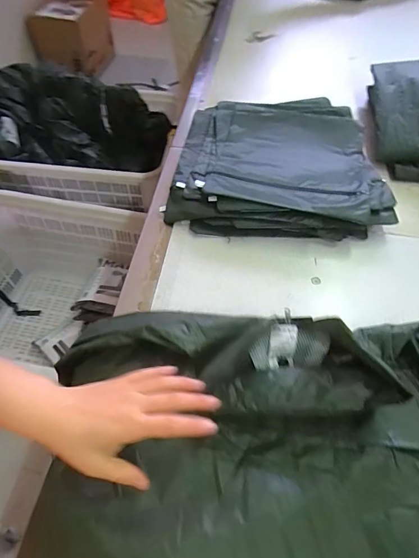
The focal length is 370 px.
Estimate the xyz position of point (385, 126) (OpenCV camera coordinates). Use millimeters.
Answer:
(349, -304, 741)

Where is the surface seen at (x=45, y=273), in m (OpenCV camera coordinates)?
(-0.638, -0.023, 1.448)

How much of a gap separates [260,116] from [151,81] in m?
1.969

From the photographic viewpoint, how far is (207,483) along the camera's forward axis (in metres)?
0.383

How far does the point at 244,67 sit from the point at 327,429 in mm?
1078

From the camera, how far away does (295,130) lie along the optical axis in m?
0.773

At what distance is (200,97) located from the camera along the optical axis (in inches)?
34.54

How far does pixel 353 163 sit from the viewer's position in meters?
0.700

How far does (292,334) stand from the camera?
1.480ft

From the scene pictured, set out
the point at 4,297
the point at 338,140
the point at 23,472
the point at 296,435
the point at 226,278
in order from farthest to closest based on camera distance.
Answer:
1. the point at 4,297
2. the point at 23,472
3. the point at 338,140
4. the point at 226,278
5. the point at 296,435

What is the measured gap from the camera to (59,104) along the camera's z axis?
1.504 m

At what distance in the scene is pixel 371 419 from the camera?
0.425m

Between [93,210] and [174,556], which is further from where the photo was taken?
[93,210]

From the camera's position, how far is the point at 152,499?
374mm

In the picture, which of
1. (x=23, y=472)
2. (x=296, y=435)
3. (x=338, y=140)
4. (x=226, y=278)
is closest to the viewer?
(x=296, y=435)

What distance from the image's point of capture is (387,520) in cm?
37.2

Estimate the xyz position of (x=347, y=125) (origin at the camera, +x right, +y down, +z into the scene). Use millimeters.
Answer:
(282, -314, 763)

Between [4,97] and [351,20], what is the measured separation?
1356mm

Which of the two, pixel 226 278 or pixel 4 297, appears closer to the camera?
pixel 226 278

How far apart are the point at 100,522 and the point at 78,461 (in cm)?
7.6

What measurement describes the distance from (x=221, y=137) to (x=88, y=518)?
25.81 inches

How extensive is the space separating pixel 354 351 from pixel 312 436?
0.109 m

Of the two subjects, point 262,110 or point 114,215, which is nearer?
point 262,110
